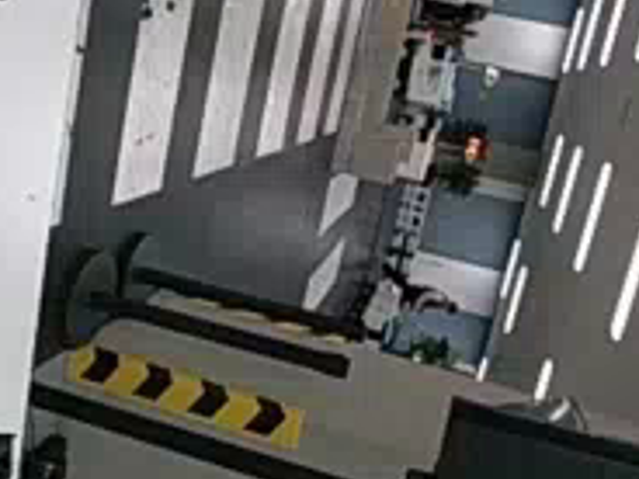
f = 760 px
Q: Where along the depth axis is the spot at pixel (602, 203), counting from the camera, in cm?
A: 798.7 cm
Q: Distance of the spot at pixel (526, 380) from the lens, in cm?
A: 979.7 cm
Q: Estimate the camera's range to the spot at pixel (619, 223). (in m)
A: 7.135 m
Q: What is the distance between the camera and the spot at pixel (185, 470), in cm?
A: 242.3 cm
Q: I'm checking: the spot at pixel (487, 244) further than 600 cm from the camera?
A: Yep
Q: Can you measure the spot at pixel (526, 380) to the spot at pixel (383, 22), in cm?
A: 518.6 cm
